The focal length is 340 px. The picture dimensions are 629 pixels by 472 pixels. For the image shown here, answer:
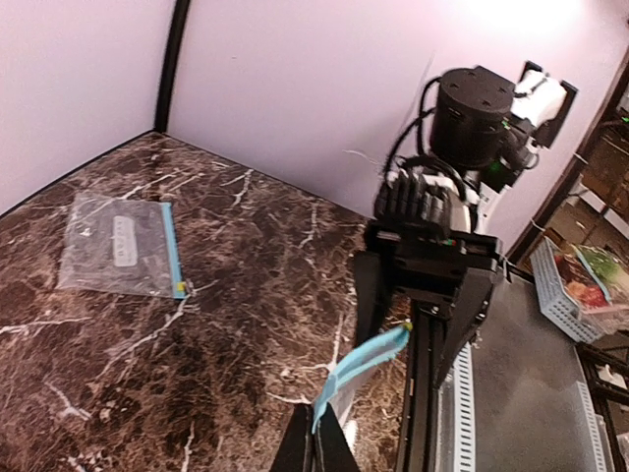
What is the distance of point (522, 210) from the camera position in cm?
71.3

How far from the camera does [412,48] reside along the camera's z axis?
60.6 cm

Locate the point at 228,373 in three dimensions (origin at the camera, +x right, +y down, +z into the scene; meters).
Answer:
(-0.094, 0.163, 0.378)

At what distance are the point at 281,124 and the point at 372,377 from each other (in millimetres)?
597

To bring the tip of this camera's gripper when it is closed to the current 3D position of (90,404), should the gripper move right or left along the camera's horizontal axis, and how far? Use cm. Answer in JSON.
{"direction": "left", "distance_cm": 23.6}

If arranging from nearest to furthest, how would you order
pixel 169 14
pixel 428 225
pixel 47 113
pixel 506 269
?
pixel 428 225 < pixel 47 113 < pixel 169 14 < pixel 506 269

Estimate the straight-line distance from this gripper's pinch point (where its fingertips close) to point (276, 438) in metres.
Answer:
0.294

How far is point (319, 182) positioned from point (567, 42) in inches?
26.95

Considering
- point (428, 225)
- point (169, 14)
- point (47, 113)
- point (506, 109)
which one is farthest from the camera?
point (169, 14)

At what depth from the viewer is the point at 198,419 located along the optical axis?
319 mm

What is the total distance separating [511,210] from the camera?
2.369 feet

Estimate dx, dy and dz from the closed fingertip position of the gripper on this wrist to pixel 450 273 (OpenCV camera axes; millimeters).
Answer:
(93, -30, 116)

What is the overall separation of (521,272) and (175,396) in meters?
0.875

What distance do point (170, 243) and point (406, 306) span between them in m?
0.412

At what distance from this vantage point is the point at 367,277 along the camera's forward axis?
224 millimetres

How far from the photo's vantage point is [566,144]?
23.25 inches

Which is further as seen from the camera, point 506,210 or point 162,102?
point 162,102

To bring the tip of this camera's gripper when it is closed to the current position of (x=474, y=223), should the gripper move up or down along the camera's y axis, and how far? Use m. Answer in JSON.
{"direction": "up", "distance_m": 0.065}

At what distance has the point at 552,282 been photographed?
666 millimetres

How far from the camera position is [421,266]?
8.52 inches

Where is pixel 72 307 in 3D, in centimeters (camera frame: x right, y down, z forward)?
(-30.5, 9.1, 36.1)

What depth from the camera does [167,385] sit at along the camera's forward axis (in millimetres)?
337

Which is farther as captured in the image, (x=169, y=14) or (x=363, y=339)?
(x=169, y=14)

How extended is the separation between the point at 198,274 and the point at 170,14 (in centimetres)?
64.9

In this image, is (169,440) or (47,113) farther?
(47,113)

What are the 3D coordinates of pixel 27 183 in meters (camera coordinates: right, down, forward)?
(-0.522, -0.101, 0.475)

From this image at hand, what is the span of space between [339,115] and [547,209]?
55.8 centimetres
